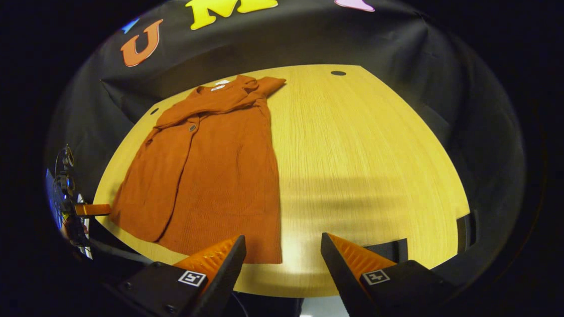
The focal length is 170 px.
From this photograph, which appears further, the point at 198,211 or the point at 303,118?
the point at 303,118

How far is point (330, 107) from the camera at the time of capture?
13.22 inches

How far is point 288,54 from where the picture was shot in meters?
0.545

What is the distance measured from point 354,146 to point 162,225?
14.05 inches

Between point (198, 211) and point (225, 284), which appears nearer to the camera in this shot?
point (225, 284)

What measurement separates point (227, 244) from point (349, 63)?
798 millimetres

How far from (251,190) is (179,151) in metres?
0.215

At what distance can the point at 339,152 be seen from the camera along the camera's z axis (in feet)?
0.804

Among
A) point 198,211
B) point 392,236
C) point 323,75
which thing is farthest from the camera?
point 323,75

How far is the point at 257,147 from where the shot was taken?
279mm

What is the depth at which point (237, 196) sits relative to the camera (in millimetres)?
218

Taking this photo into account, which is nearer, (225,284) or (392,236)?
(225,284)

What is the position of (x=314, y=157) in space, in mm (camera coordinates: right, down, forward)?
(50, -3, 247)

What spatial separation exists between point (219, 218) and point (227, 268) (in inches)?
4.99

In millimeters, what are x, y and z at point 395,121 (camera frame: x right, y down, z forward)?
(243, -96, 278)

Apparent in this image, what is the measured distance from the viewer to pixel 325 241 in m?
0.131

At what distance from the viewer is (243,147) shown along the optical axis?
284 mm

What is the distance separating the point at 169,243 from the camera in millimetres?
171

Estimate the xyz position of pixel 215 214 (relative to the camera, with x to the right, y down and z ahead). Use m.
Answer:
(-0.096, 0.089, 0.202)

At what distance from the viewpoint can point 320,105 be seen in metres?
0.345

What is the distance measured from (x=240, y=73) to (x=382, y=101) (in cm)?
59.5

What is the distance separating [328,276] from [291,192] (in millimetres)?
134

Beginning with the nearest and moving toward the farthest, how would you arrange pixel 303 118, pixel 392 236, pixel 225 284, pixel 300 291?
pixel 225 284
pixel 300 291
pixel 392 236
pixel 303 118
